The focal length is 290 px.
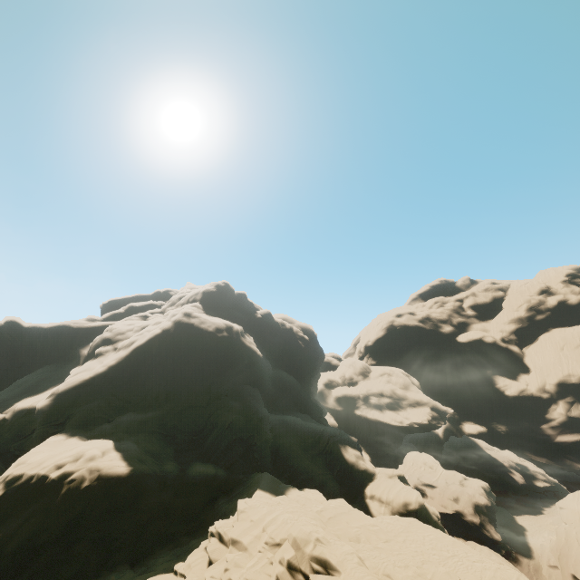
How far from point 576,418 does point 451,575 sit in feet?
302

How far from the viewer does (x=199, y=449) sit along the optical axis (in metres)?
30.4

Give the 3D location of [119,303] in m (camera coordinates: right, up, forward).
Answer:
(-36.83, -2.83, 62.53)

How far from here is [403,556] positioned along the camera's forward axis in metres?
19.7

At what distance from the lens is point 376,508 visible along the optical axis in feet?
107

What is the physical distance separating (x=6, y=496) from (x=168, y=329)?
68.1ft

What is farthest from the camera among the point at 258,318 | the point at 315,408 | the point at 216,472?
the point at 258,318

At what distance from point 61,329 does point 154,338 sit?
1736 cm

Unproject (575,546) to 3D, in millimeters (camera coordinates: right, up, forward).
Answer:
(35124, -31562, 35625)

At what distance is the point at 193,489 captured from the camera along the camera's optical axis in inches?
1006

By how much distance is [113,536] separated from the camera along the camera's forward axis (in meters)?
20.0

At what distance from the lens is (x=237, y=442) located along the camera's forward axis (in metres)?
30.8

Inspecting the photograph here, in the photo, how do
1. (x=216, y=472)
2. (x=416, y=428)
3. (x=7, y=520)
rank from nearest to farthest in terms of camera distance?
(x=7, y=520) < (x=216, y=472) < (x=416, y=428)

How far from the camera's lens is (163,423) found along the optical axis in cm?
3097

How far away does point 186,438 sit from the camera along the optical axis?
101 feet

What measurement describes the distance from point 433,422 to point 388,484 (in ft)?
127

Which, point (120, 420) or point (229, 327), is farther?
point (229, 327)

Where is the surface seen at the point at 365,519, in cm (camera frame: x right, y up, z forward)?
(614, -1863, 2352)

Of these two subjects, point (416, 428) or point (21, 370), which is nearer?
point (21, 370)

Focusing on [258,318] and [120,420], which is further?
[258,318]

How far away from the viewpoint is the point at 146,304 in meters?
54.2

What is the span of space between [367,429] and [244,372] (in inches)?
1986

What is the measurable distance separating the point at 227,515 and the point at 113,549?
782 centimetres
